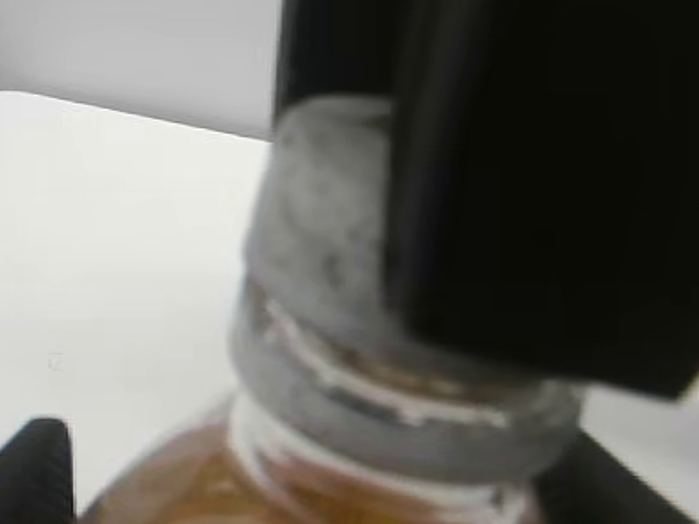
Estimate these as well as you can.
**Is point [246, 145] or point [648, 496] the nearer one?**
It's point [648, 496].

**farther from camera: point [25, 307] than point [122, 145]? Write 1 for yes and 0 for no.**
0

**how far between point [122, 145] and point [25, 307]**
It's about 23.3 centimetres.

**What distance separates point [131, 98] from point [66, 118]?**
Around 6.0 centimetres.

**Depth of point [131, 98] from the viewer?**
Approximately 71.5 centimetres.

